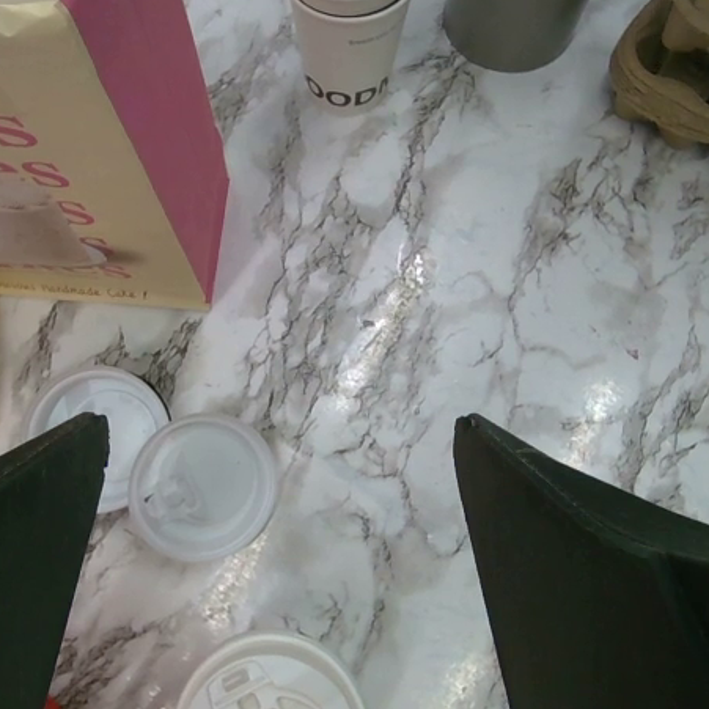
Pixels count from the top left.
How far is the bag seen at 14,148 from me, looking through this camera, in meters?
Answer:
Around 0.259 meters.
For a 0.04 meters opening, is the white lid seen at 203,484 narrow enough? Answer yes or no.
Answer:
no
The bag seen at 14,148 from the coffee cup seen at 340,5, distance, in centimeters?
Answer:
Close to 21.5 centimeters.
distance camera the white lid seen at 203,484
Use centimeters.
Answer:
About 38.7 centimeters.
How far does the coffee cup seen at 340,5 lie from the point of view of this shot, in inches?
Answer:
Around 14.4 inches.
